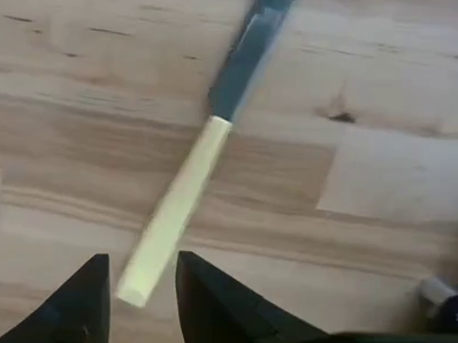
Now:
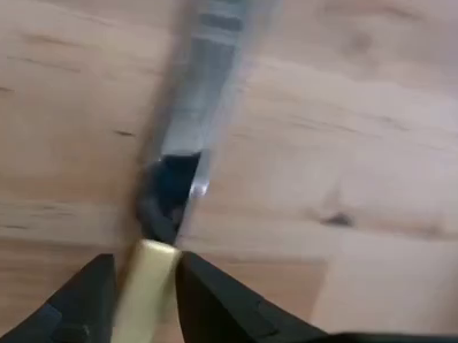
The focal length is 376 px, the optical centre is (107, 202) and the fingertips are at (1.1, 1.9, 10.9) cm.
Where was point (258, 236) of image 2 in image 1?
[282, 125]
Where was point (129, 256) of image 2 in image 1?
[197, 131]
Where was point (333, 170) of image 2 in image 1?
[336, 81]
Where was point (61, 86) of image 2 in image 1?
[160, 33]
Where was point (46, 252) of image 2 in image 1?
[145, 125]
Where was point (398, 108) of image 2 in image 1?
[388, 36]
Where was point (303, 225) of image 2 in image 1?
[315, 119]
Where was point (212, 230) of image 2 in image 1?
[252, 118]
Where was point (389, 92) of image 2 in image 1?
[381, 25]
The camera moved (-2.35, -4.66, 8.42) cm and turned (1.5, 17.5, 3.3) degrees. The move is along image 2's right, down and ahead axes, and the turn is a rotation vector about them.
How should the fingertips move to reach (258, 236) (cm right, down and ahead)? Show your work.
Match in image 1: (282, 125)
Lens distortion: small
Without the rotation = (282, 125) rotated by (-1.5, -17.5, -3.3) degrees = (152, 135)
Disparity in x = 152 − 258 = -106 px
Pixels from centre = 152 − 107 = 45 px
Depth = (focal length × move right − pixels from centre × move ahead) / disparity = (376 × (-2.35) − 45 × 8.42) / (-106) = (-883.6 − 378.9) / (-106) = -1262.5 / (-106) = 11.9 cm
Right of the camera = (x − centre x) × depth / focal length = (258 − 107) × 11.9 / 376 = 4.8 cm
Down from the camera = (y − centre y) × depth / focal length = (236 − 202) × 11.9 / 376 = 1.1 cm
From the fingertips = (right, down, depth) − fingertips = (4.8, 1.1, 11.9) − (1.1, 1.9, 10.9) = (3.7, -0.8, 1.0) cm
Between the fingers? maybe
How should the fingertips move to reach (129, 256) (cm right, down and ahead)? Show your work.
Match in image 1: (197, 131)
Lens distortion: small
Without the rotation = (197, 131) rotated by (-1.5, -17.5, -3.3) degrees = (77, 141)
Disparity in y = 141 − 256 = -115 px
Pixels from centre = 141 − 202 = -61 px
Depth = (focal length × move down − pixels from centre × move ahead) / disparity = (376 × (-4.66) − (-61) × 8.42) / (-115) = (-1752.16 − (-513.62)) / (-115) = -1238.54 / (-115) = 10.8 cm
Right of the camera = (x − centre x) × depth / focal length = (129 − 107) × 10.8 / 376 = 0.6 cm
Down from the camera = (y − centre y) × depth / focal length = (256 − 202) × 10.8 / 376 = 1.6 cm
From the fingertips = (right, down, depth) − fingertips = (0.6, 1.6, 10.8) − (1.1, 1.9, 10.9) = (-0.5, -0.3, -0.1) cm
Between the fingers? yes
